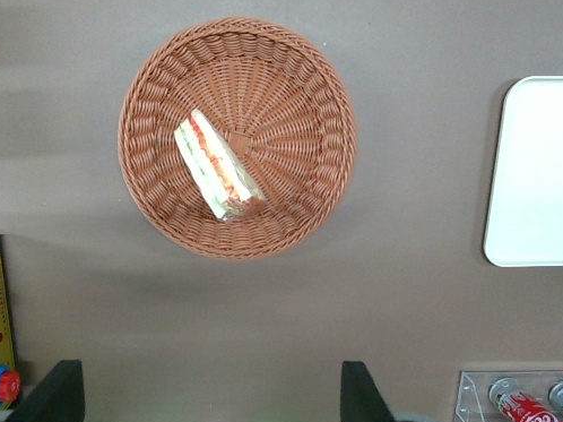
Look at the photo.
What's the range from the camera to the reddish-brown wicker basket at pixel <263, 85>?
56.0 centimeters or so.
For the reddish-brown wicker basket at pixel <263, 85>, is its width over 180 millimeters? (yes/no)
yes
